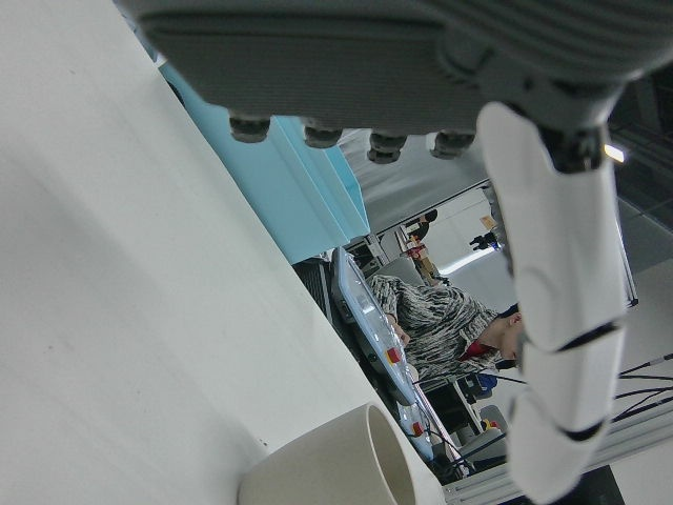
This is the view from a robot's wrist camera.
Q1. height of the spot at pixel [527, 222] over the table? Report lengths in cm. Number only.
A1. 21.1

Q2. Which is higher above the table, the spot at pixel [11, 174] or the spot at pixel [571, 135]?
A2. spot at pixel [571, 135]

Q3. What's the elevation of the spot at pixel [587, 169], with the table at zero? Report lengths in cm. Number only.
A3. 22.1

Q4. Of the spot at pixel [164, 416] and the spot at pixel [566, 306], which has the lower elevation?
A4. spot at pixel [164, 416]

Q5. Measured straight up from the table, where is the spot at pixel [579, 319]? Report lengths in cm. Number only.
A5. 21.2

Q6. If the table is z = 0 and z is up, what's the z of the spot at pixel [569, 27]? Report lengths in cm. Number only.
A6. 22.3

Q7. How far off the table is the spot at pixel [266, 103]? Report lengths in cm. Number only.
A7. 18.0

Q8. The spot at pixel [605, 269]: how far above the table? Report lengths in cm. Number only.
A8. 21.8

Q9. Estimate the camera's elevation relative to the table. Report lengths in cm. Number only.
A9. 19.7

